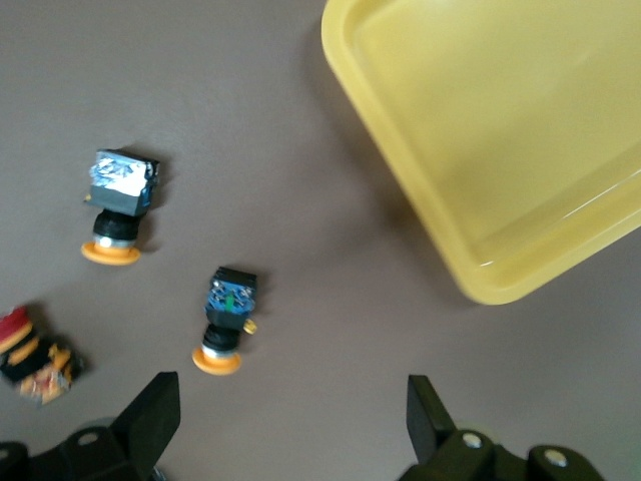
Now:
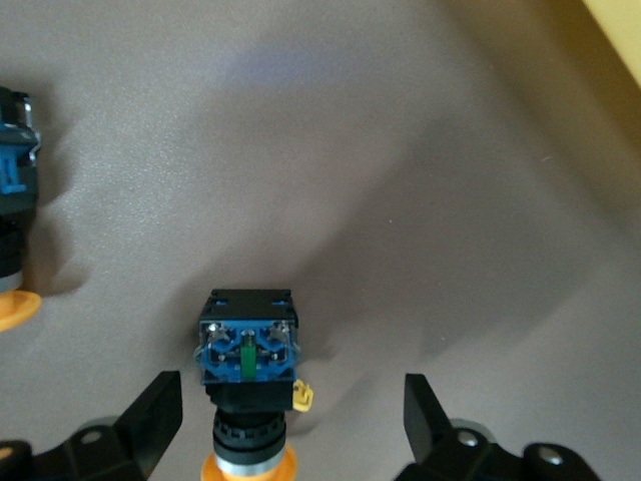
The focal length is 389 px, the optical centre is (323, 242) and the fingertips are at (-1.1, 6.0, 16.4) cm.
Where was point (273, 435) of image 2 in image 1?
[232, 341]
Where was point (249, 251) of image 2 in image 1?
[241, 252]
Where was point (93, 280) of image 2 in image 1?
[164, 248]
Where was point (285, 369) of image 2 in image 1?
[245, 311]
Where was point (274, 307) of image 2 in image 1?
[247, 281]
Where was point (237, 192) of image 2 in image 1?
[242, 224]
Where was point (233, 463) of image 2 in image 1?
[211, 349]
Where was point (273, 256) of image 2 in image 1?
[252, 257]
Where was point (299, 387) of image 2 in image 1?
[250, 323]
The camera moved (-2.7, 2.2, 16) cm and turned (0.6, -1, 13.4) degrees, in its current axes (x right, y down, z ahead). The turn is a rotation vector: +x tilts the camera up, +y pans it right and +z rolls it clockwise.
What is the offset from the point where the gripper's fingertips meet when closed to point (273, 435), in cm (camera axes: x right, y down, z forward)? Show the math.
Match in image 1: (232, 341)
Lens distortion: small
Corrected for the turn = (232, 341) rotated by (-0.6, 1, -13.4) degrees = (265, 363)
Shift in y = 363 − 435 = -72 px
Pixels from centre = 363 − 242 = 121 px
Depth = (focal length × move down − pixels from centre × move ahead) / shift = (389 × 2.2 − 121 × 16) / (-72) = (855.8 − 1936) / (-72) = -1080.2 / (-72) = 15.0 cm
Right of the camera = (x − centre x) × depth / focal length = (273 − 323) × 15.0 / 389 = -1.9 cm
Down from the camera = (y − centre y) × depth / focal length = (435 − 242) × 15.0 / 389 = 7.4 cm
Offset = (right, down, depth) − fingertips = (-1.9, 7.4, 15.0) − (-1.1, 6.0, 16.4) = (-0.8, 1.4, -1.4) cm
If I closed now, would that point be between the fingertips? maybe
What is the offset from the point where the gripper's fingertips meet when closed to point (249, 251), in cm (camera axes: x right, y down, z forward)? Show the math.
Match in image 1: (241, 252)
Lens distortion: small
Corrected for the turn = (241, 252) rotated by (-0.6, 1, -13.4) degrees = (253, 274)
Shift in y = 274 − 251 = 23 px
Pixels from centre = 274 − 242 = 32 px
Depth = (focal length × move down − pixels from centre × move ahead) / shift = (389 × 2.2 − 32 × 16) / 23 = (855.8 − 512) / 23 = 343.8 / 23 = 14.9 cm
Right of the camera = (x − centre x) × depth / focal length = (249 − 323) × 14.9 / 389 = -2.8 cm
Down from the camera = (y − centre y) × depth / focal length = (251 − 242) × 14.9 / 389 = 0.3 cm
Offset = (right, down, depth) − fingertips = (-2.8, 0.3, 14.9) − (-1.1, 6.0, 16.4) = (-1.7, -5.7, -1.5) cm
If I closed now, would that point be between the fingertips? no
